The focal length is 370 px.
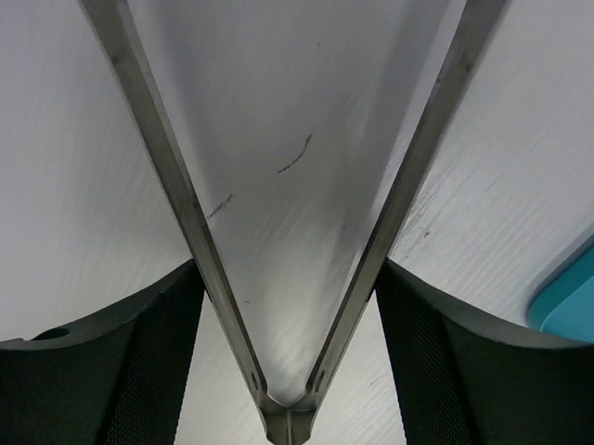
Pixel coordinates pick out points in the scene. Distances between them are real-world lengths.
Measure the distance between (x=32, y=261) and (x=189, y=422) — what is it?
0.410 ft

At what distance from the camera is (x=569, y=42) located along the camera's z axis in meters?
0.12

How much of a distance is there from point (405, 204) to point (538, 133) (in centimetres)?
5.4

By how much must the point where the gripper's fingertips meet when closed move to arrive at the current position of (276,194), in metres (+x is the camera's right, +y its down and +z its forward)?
(-0.005, -0.030, -0.006)

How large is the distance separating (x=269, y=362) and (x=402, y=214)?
10.3cm

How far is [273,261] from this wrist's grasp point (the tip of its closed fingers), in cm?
1.2

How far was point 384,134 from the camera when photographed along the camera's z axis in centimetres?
13.2

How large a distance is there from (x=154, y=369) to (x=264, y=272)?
0.234 feet

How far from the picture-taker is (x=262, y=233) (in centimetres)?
15.1

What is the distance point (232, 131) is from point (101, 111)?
4.6 cm

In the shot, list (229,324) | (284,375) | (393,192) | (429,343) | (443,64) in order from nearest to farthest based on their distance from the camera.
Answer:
(429,343)
(443,64)
(393,192)
(229,324)
(284,375)

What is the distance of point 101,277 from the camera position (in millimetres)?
162

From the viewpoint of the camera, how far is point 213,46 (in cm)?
11.8

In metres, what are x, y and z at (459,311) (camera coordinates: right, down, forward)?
(0.041, 0.022, 0.092)

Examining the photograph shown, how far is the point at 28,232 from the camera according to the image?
0.15m

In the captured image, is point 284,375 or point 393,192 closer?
point 393,192

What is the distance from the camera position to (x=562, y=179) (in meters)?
0.14

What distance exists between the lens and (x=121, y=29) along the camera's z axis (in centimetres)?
11.5

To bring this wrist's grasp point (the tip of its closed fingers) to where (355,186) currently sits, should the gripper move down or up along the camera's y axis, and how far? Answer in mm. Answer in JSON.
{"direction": "up", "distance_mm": 33}

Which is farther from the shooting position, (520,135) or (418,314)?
(520,135)

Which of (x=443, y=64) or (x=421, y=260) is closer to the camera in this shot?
(x=443, y=64)

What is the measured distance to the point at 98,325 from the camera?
0.267 feet

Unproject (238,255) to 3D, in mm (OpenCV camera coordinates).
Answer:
(-25, 13, 157)

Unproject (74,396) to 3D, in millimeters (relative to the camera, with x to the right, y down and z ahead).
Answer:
(-38, 30, 62)

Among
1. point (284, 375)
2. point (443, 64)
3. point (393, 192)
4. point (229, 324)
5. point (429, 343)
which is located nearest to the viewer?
point (429, 343)

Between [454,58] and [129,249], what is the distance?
14.5cm

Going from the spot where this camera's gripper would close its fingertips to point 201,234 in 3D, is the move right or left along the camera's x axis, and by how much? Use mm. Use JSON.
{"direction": "left", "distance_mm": 35}
